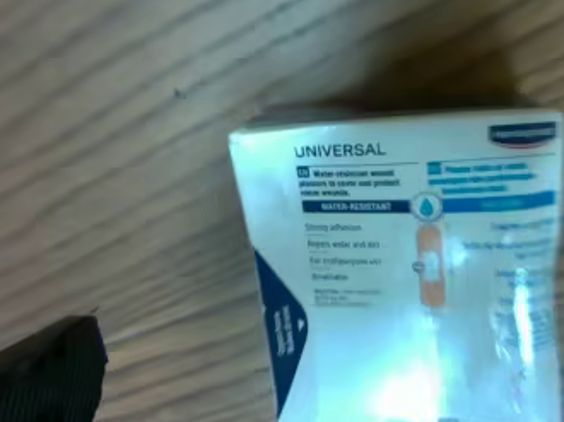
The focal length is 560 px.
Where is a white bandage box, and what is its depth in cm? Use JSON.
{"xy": [405, 286], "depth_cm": 13.9}
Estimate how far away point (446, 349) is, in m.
0.143
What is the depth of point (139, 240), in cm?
17.8
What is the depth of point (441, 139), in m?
0.128
